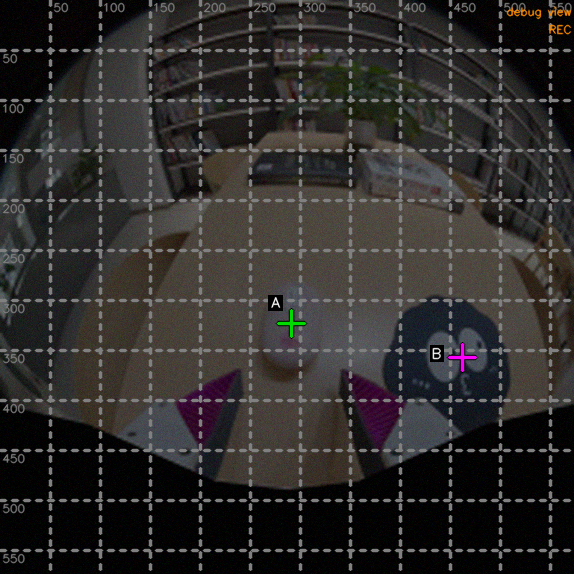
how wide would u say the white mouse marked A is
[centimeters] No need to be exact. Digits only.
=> 6
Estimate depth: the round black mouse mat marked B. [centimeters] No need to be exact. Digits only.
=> 20
